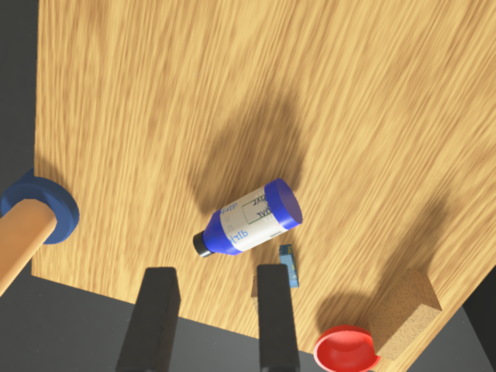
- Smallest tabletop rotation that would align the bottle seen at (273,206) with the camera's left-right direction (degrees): 34
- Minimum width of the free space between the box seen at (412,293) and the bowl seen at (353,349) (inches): 0.2
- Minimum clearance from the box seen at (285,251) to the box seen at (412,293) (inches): 4.5
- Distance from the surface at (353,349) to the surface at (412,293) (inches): 6.3
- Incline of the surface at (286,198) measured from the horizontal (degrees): 90
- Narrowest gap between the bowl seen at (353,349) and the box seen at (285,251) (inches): 3.4
